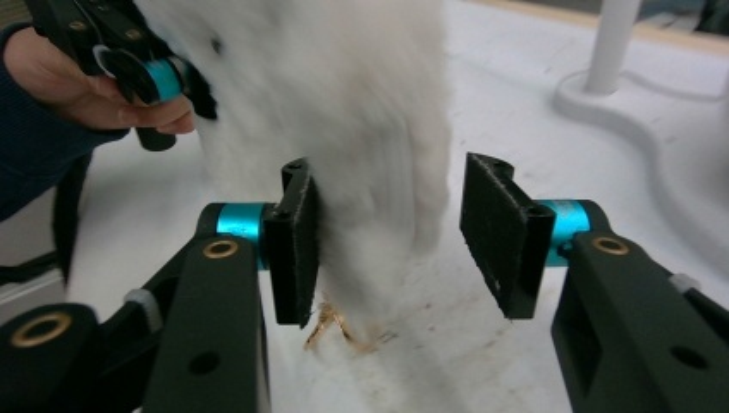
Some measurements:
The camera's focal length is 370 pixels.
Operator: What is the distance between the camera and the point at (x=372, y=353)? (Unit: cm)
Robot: 17.4 cm or so.
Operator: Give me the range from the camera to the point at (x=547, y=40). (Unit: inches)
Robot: The point at (x=547, y=40) sits about 14.9 in away.
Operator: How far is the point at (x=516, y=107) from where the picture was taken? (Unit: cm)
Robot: The point at (x=516, y=107) sits about 29.9 cm away.
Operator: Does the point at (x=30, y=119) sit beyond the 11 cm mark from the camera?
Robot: Yes
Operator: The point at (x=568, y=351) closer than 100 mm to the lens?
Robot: Yes
